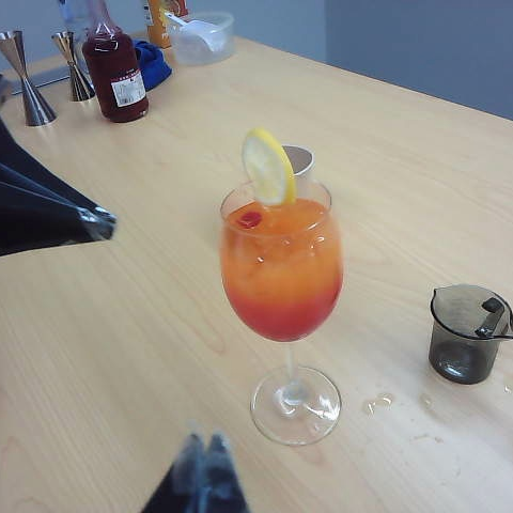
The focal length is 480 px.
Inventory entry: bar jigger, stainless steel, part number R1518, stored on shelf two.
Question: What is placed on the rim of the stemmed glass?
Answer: A slice of lemon.

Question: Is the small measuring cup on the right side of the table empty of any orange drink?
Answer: Yes, the small measuring cup contains no orange drink.

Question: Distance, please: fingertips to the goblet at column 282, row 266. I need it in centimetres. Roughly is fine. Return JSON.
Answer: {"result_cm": 17}

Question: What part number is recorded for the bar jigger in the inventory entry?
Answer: R1518

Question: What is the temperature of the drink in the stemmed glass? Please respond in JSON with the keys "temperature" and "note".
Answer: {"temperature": null, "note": "The temperature of the drink cannot be determined from the photo."}

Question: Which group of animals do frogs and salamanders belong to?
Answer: Amphibians.

